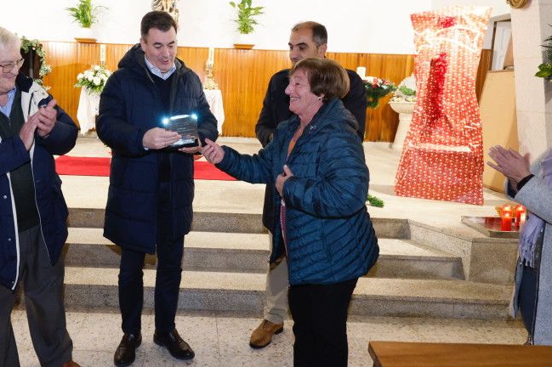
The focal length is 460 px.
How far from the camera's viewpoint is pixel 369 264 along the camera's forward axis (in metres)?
2.02

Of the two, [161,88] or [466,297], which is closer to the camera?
[161,88]

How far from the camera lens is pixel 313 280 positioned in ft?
6.28

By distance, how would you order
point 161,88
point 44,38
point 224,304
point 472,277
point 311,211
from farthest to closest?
point 44,38
point 472,277
point 224,304
point 161,88
point 311,211

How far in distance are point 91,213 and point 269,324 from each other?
1.63 meters

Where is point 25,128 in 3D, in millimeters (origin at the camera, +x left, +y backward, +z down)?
(915, -1541, -195)

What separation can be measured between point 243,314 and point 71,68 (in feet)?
20.3

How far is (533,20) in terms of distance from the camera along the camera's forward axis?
12.5ft

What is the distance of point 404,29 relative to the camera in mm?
8424

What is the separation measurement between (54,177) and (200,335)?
1.38m

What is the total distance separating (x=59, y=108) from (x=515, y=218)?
3380 millimetres

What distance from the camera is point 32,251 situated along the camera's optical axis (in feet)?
6.20

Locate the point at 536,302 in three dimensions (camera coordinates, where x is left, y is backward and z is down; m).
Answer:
(-0.97, -2.09, 0.44)

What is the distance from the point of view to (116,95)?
6.92ft

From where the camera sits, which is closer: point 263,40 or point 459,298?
point 459,298

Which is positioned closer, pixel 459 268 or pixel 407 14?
pixel 459 268

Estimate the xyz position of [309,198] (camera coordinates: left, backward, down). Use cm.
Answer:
(-11, -174, 5)

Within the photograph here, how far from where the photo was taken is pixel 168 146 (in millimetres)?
1894

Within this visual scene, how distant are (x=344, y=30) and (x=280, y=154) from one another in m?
6.82

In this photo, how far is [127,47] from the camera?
7.59 metres

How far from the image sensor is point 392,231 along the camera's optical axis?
4.10 metres

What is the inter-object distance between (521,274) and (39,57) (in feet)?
17.6

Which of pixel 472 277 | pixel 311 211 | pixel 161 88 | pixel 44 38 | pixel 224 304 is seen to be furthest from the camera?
pixel 44 38
